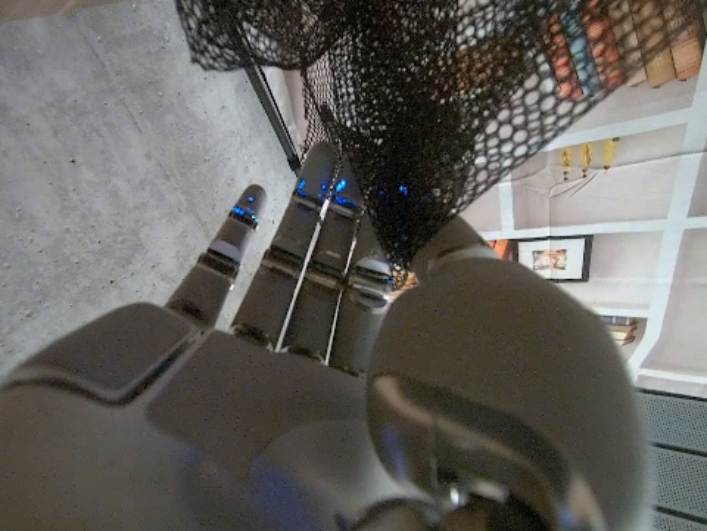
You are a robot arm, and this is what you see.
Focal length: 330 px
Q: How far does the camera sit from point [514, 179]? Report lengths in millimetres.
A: Maybe 549 millimetres.
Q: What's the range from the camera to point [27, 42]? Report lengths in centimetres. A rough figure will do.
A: The depth is 38 centimetres.
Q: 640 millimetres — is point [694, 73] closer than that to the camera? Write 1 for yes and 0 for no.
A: 1
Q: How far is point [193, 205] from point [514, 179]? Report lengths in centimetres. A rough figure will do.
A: Approximately 56 centimetres.
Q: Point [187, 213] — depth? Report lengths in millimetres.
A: Roughly 589 millimetres from the viewpoint.
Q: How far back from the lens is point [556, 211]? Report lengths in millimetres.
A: The depth is 555 millimetres.
